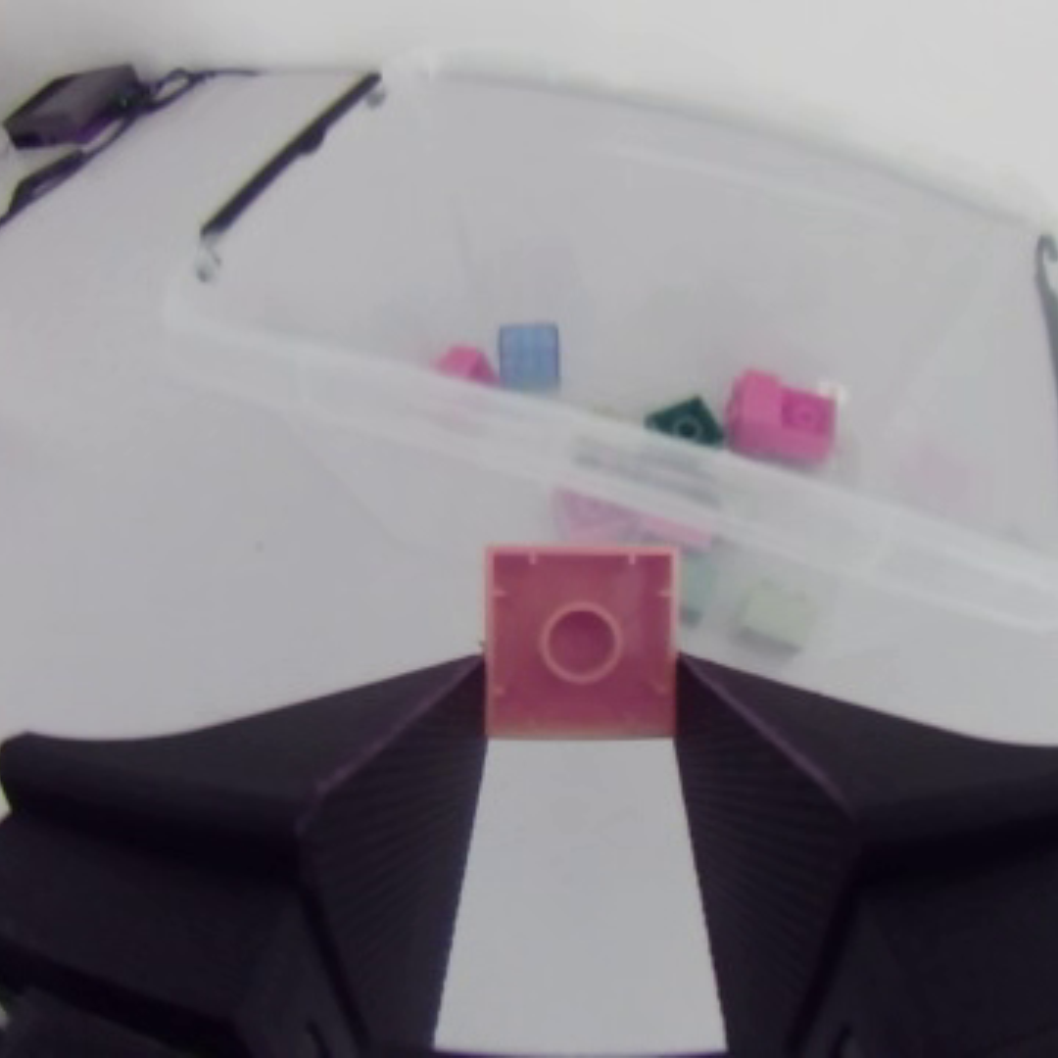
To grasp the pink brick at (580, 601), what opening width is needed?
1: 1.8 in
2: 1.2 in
2
